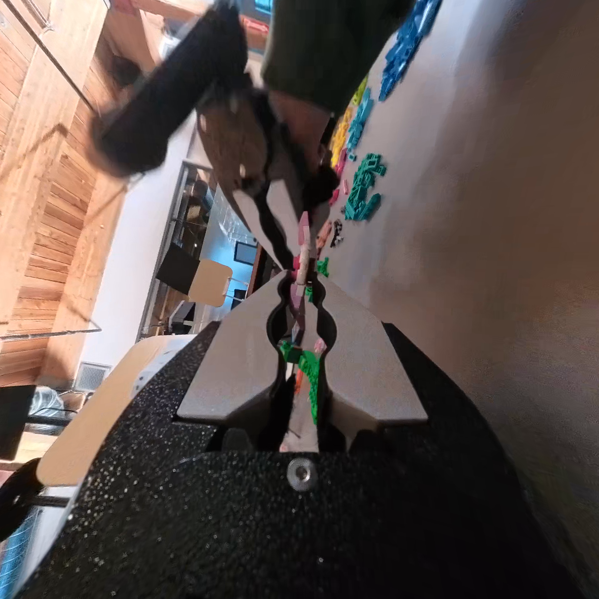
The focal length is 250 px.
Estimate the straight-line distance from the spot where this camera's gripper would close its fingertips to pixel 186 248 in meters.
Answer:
4.387

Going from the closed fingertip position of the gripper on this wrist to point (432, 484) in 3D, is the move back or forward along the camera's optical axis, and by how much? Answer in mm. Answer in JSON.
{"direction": "back", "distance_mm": 104}

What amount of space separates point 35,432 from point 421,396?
13.012ft

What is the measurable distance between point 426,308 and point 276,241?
0.146 meters

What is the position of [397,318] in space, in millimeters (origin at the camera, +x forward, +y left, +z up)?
(163, -63, -13)

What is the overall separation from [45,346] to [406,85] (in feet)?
15.554

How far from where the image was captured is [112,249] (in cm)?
369.9

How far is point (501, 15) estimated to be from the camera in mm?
128

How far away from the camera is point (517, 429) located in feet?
0.262

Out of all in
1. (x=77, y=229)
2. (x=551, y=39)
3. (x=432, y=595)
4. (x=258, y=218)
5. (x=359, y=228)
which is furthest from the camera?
(x=77, y=229)

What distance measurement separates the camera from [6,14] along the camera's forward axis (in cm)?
217.8

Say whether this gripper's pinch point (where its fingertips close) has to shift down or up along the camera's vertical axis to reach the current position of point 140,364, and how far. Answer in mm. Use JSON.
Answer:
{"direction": "down", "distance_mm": 159}

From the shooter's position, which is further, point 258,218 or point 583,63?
point 258,218

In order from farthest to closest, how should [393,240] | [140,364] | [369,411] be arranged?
[140,364], [393,240], [369,411]

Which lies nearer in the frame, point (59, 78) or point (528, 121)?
point (528, 121)

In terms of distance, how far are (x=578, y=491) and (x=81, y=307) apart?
4637 mm

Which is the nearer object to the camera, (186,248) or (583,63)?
(583,63)

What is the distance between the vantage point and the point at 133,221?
3781 millimetres

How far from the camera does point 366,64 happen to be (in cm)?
15.8

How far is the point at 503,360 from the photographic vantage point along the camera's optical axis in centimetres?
9.0

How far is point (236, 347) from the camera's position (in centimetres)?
8.4

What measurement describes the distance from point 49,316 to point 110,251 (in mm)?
1134

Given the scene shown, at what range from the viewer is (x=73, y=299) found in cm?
348.2

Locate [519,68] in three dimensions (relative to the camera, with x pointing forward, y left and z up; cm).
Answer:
(10.9, -9.6, 10.0)

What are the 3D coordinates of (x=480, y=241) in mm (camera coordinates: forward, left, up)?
(110, -80, 26)

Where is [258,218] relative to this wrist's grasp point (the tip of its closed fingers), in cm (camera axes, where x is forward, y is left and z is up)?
(6.7, 3.6, 5.6)

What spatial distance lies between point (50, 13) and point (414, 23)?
172.05 inches
